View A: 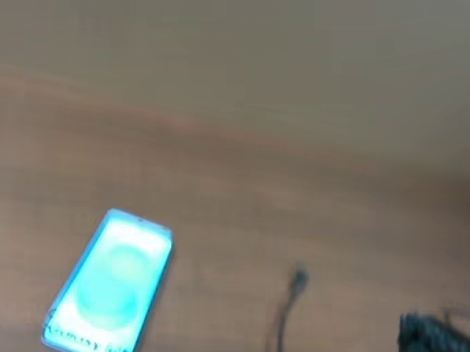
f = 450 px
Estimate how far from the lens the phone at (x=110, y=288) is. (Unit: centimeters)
approx. 36.5cm
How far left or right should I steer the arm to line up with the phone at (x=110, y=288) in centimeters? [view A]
left: 7.5cm
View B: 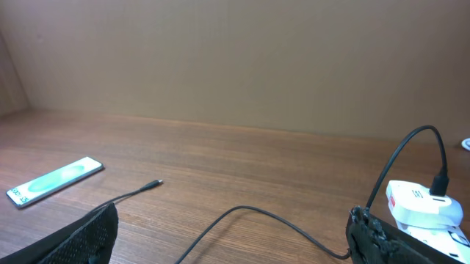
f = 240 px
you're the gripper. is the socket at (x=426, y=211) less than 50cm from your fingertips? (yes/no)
yes
